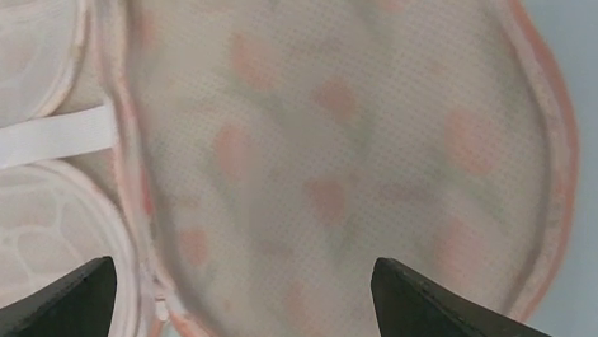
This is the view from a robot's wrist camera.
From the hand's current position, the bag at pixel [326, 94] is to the right.
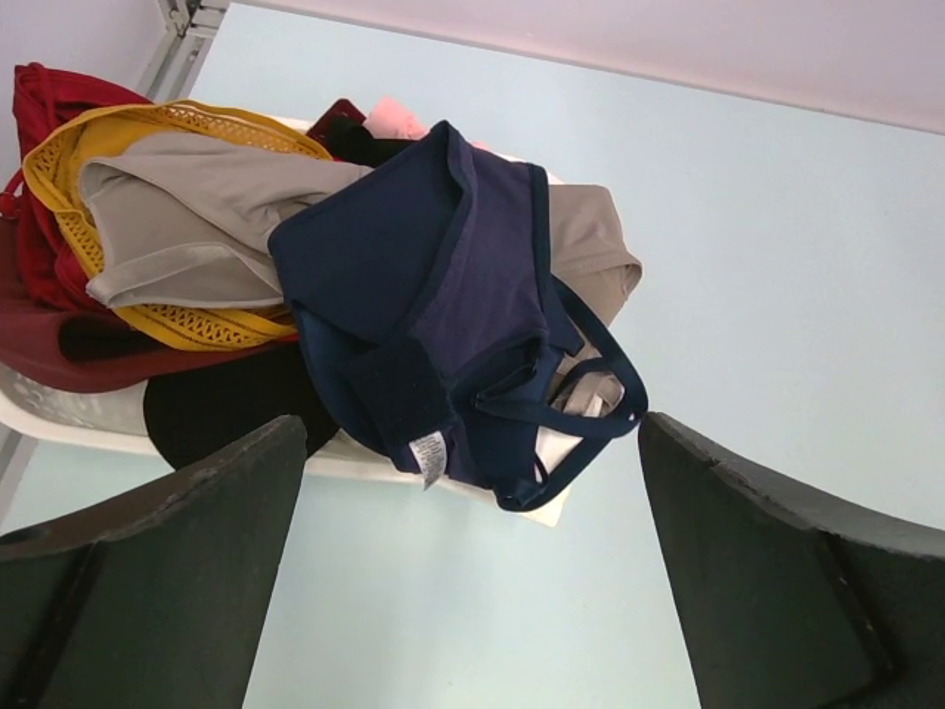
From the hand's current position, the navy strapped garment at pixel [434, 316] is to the left.
